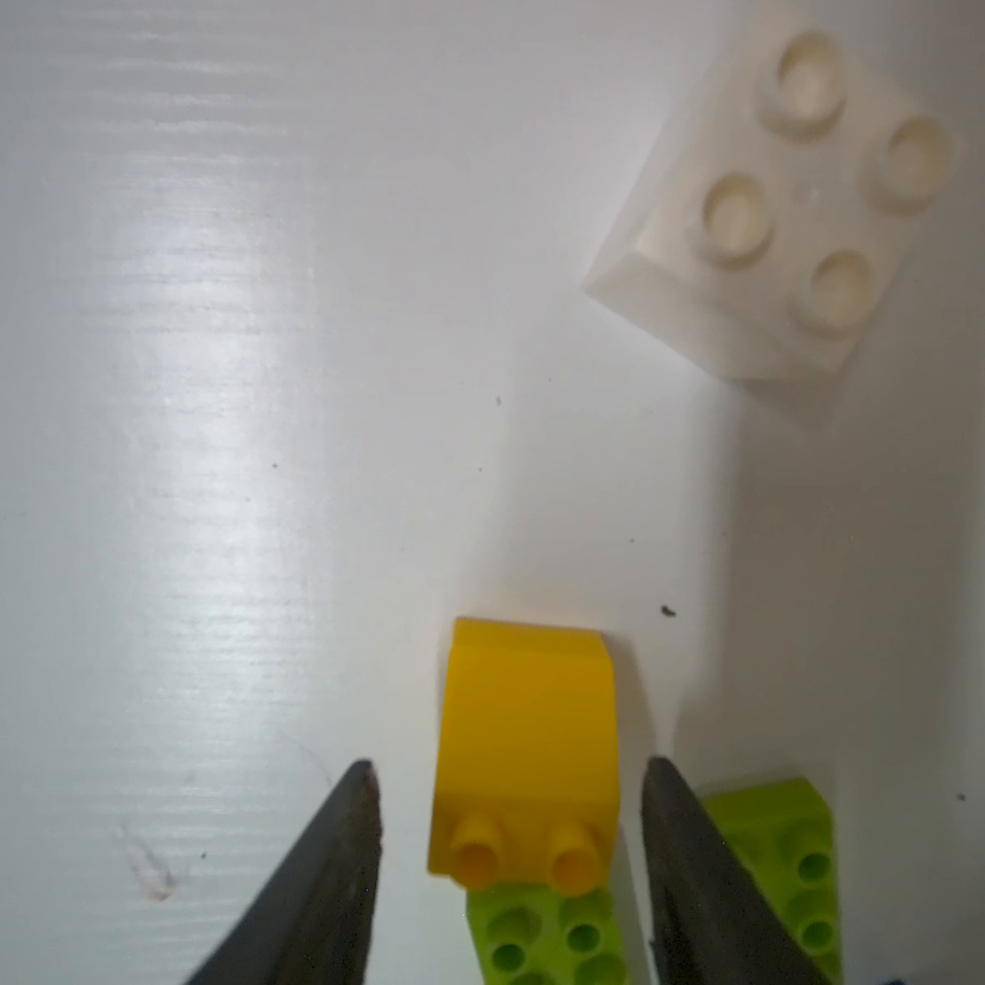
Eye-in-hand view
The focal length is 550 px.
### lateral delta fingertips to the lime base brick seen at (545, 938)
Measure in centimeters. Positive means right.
+0.5

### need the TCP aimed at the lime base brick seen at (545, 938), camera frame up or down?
down

